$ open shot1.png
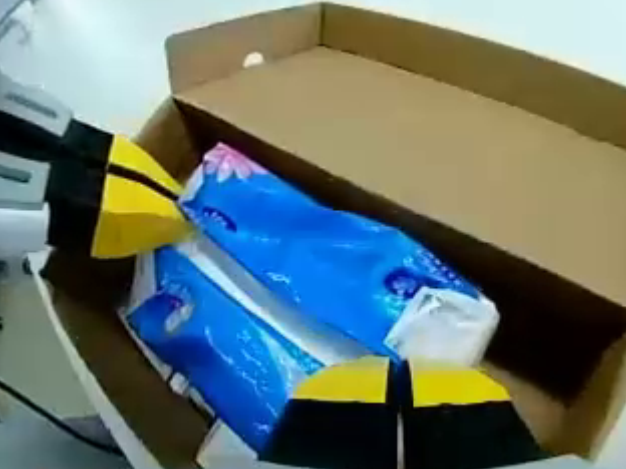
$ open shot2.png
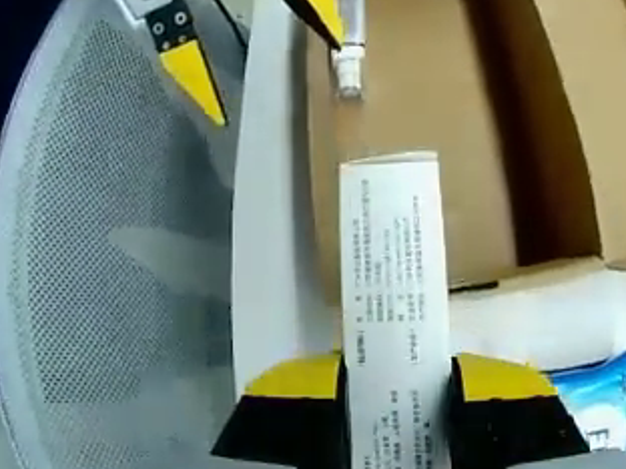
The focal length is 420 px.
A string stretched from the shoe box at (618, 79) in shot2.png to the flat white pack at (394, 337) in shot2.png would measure 272 mm.
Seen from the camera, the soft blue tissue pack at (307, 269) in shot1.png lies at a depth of 146 mm.
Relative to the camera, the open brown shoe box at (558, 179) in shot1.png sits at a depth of 187 mm.
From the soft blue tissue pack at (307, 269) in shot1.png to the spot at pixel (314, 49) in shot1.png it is 251 mm.
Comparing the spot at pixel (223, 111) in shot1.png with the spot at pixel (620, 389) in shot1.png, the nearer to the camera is the spot at pixel (620, 389) in shot1.png.
